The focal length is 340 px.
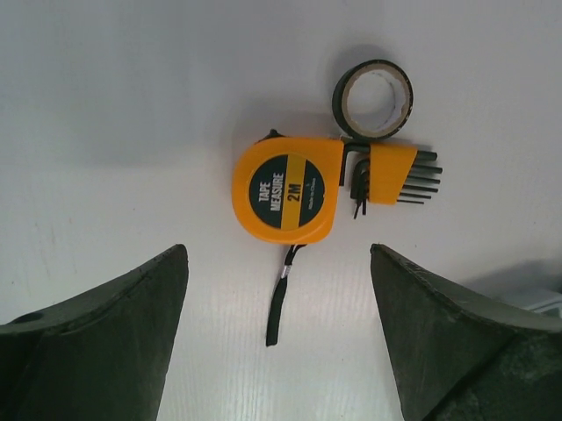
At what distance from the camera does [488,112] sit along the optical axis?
0.665 ft

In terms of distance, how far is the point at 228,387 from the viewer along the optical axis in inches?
9.22

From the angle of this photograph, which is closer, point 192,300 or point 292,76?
point 292,76

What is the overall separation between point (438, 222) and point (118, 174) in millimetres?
195

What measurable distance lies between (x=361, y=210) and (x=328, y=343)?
96mm

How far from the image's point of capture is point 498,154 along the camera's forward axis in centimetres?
21.1

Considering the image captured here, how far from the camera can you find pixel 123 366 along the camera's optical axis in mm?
90

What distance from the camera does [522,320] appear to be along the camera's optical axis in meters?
0.068

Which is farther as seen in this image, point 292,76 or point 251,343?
point 251,343

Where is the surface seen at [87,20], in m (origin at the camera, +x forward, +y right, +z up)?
(0.166, -0.097, 0.094)

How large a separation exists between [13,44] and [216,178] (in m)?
0.116

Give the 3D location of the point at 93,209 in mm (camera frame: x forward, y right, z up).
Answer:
(191, -107, 1)

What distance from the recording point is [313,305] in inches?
8.83

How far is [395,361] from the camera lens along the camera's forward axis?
0.118 meters

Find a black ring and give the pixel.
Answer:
[372, 97]

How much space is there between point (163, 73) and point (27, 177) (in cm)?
9.3

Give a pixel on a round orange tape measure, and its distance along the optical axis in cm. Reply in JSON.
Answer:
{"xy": [285, 188], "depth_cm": 18.0}

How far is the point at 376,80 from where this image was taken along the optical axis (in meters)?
0.186

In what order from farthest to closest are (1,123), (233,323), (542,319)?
1. (233,323)
2. (1,123)
3. (542,319)
